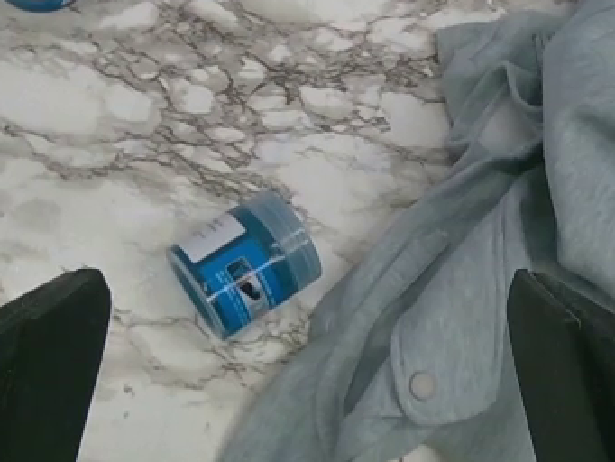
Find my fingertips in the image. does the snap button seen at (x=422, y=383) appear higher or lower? lower
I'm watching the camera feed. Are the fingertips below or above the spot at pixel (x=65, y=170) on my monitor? below
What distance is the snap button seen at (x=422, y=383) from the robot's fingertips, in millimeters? 258
